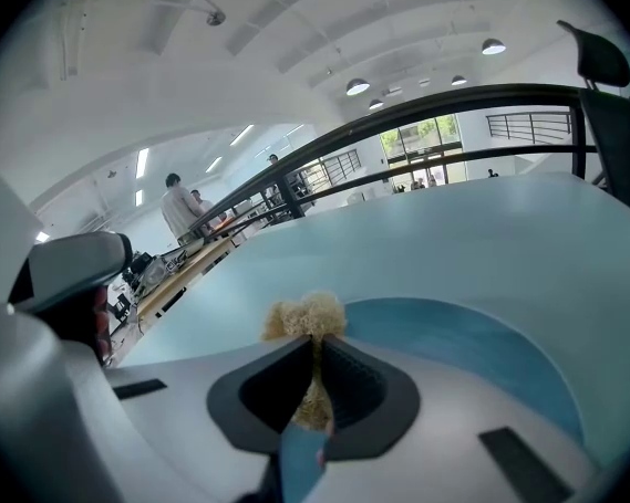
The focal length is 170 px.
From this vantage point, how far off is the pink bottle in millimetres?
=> I'd need a view that shows the pink bottle, and this one doesn't.
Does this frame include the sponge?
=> yes
